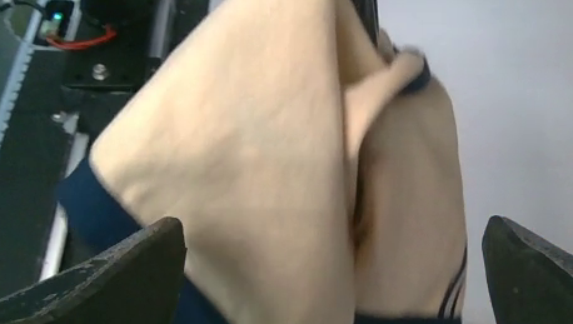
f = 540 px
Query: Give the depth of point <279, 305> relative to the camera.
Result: 15.4 centimetres
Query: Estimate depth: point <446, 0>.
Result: 57.0 centimetres
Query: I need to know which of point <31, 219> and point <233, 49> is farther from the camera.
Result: point <31, 219>
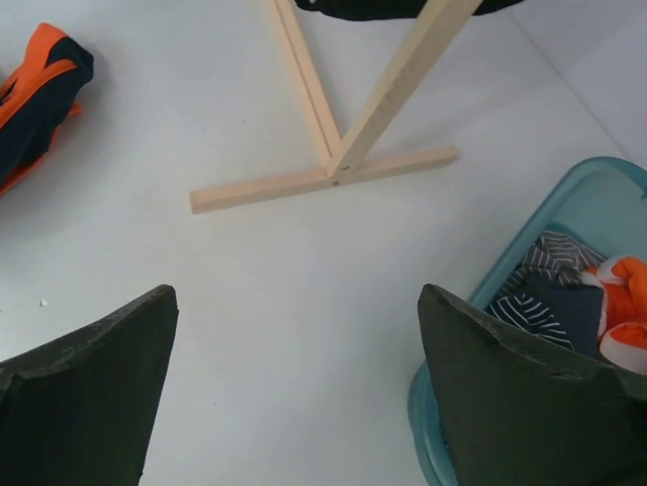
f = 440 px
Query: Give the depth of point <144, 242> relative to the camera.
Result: 35.9 centimetres
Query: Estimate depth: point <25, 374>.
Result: 7.2 centimetres
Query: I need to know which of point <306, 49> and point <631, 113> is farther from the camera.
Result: point <631, 113>
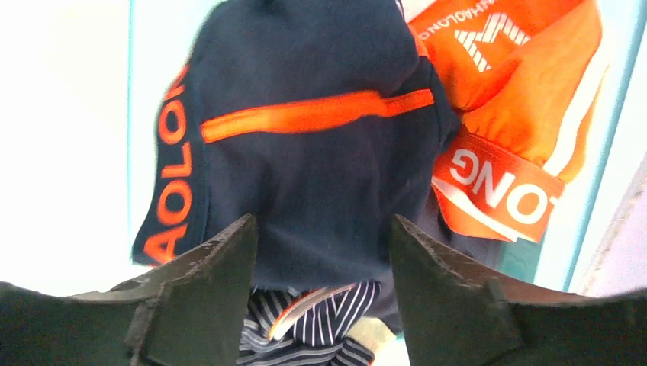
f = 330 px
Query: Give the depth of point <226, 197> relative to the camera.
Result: 14.4 centimetres
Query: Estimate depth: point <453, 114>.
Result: 14.7 centimetres
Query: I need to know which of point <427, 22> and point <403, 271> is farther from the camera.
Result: point <427, 22>
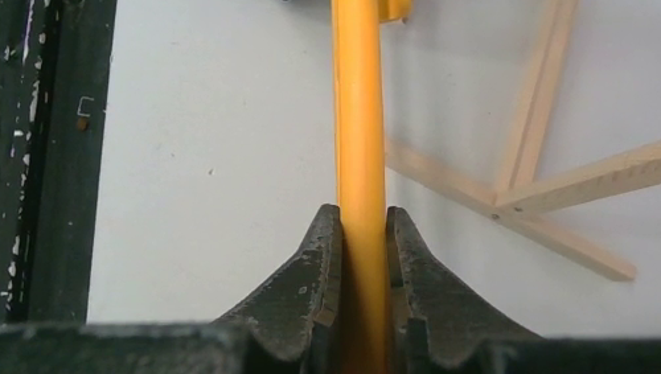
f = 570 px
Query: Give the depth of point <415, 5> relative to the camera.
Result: 47.5 centimetres
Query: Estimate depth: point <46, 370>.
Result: 3.5 centimetres
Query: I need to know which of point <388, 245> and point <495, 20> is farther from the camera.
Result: point <495, 20>
